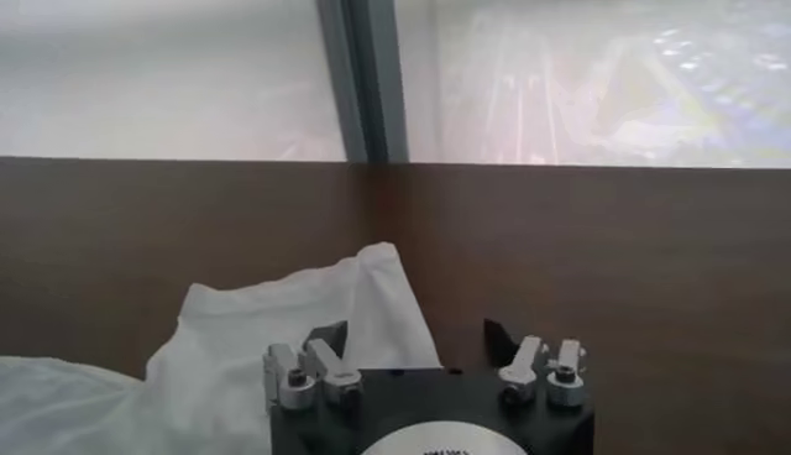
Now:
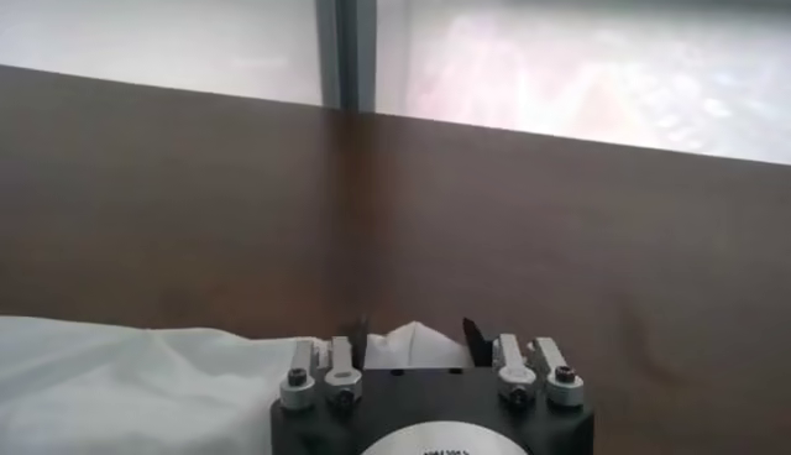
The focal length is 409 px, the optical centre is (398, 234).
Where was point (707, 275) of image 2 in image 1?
out of view
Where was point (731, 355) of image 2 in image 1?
out of view
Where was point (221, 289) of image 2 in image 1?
out of view
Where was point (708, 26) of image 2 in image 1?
out of view
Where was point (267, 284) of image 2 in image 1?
out of view
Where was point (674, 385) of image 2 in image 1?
out of view
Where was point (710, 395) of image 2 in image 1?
out of view
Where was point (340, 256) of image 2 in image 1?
out of view
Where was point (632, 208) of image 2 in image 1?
out of view
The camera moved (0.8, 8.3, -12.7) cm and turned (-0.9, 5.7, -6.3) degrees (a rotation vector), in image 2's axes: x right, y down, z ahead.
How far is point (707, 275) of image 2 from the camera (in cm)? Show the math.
Match in image 1: out of view, so can't triangulate
Estimated depth ~ 31.0 cm
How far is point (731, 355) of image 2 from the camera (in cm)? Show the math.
Match in image 1: out of view, so can't triangulate
Estimated depth ~ 25.0 cm
